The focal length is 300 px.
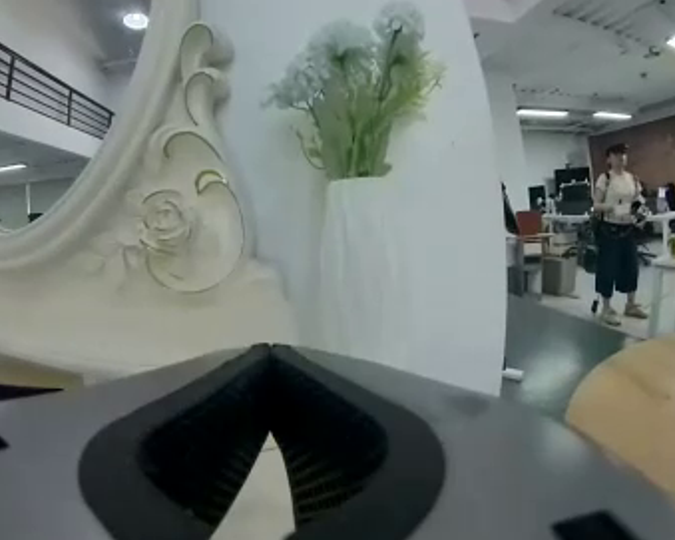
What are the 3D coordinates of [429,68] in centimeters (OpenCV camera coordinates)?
(8.9, -17.2, 23.1)

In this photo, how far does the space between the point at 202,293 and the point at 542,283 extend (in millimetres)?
4272

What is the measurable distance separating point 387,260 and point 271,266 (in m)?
0.160

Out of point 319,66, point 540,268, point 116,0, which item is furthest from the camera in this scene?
point 540,268

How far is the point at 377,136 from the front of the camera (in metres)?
0.223

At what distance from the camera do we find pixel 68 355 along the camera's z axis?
176 mm

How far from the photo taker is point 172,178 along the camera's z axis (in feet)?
0.920

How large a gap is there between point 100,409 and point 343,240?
0.185m

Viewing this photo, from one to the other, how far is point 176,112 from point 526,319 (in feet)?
10.998

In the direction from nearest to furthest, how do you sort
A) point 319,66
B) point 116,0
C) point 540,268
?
point 319,66
point 116,0
point 540,268

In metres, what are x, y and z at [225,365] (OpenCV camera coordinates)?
(-0.036, 0.033, 0.096)

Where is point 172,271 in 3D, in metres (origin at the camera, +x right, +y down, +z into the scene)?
(-0.176, 0.008, 0.296)

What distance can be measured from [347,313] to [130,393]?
171mm

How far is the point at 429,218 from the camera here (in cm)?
38.3

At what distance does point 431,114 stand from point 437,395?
1.246 ft

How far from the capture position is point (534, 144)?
12.848 ft

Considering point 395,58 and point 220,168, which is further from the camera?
point 220,168

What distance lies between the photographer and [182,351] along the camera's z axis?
1.027ft

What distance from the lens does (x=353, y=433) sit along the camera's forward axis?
7.8cm

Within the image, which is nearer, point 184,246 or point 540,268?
point 184,246

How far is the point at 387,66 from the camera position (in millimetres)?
218

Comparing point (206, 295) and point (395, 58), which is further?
point (206, 295)

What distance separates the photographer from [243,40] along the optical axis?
300 millimetres
